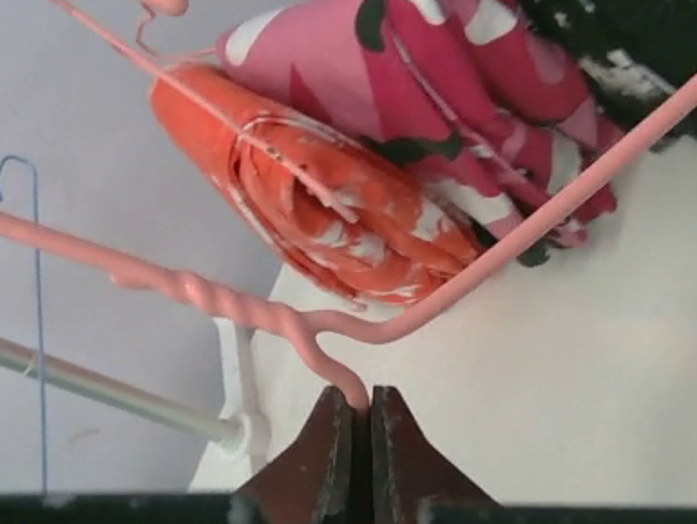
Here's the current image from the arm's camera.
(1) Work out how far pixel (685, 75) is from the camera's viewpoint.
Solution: 17.1 in
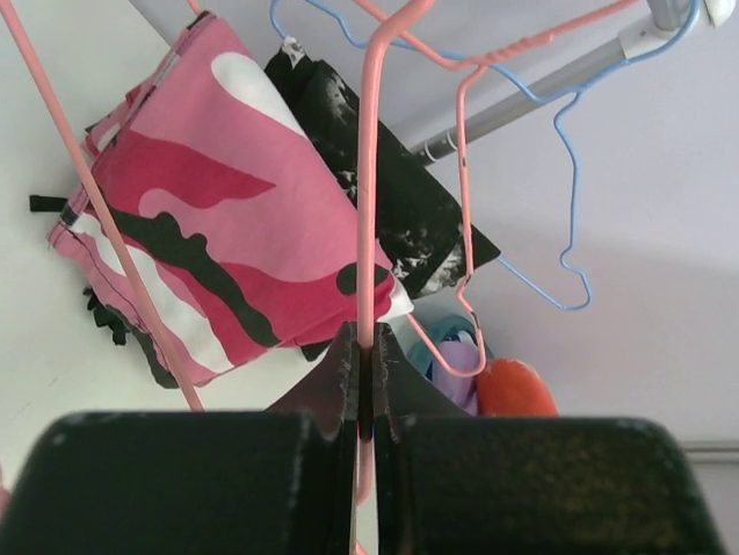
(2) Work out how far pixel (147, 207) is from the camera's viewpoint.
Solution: 12.7 in
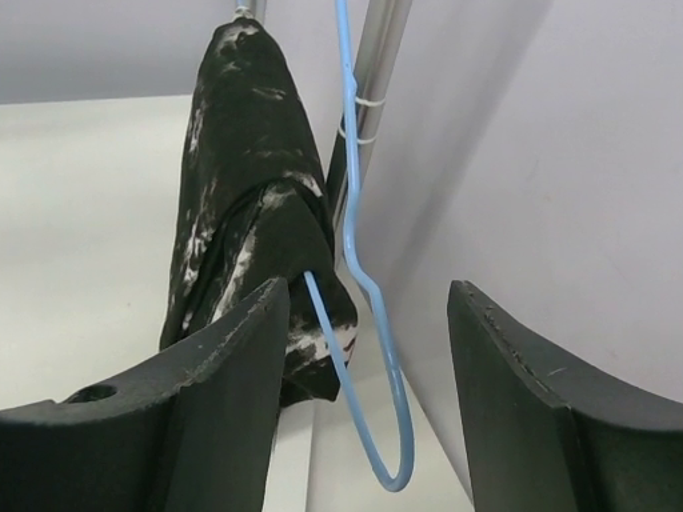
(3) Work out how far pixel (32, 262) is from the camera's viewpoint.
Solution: 22.0 in
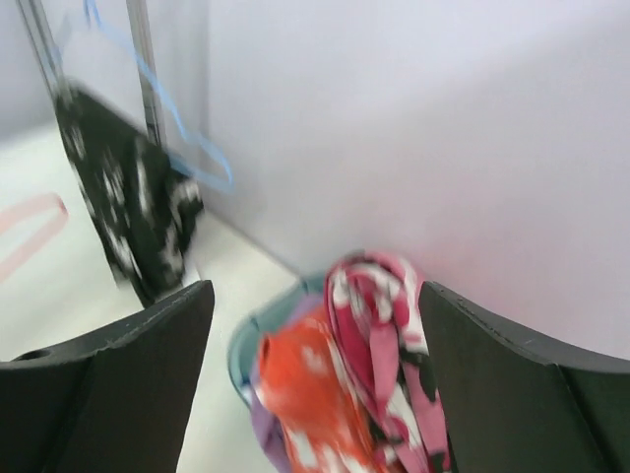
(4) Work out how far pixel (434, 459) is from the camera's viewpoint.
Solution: 13.0 in
